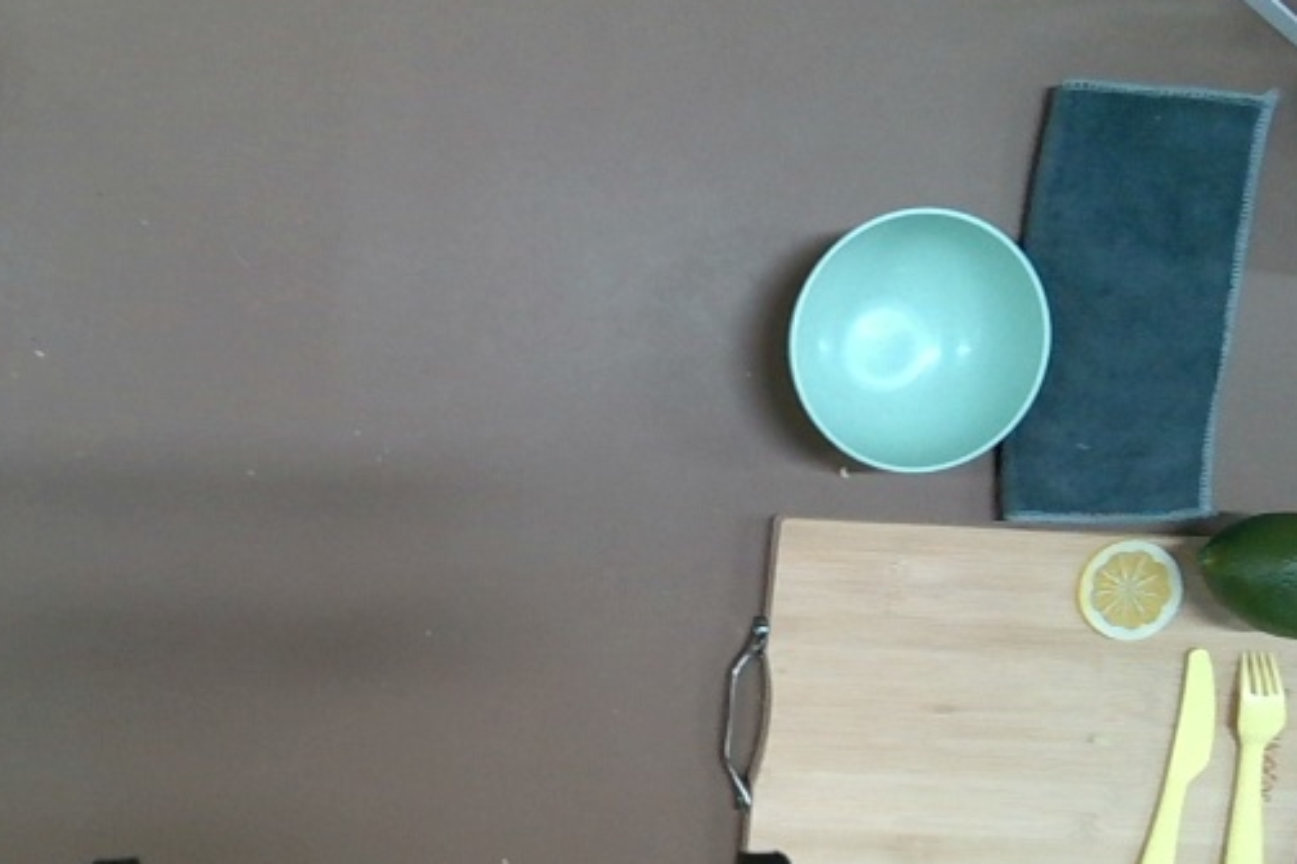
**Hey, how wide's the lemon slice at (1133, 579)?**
about 5.9 cm

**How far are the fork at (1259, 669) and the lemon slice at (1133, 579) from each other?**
about 9.6 cm

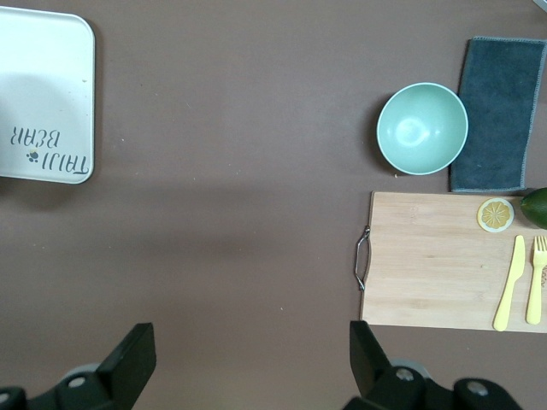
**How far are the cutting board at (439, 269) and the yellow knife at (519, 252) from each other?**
about 13.5 cm

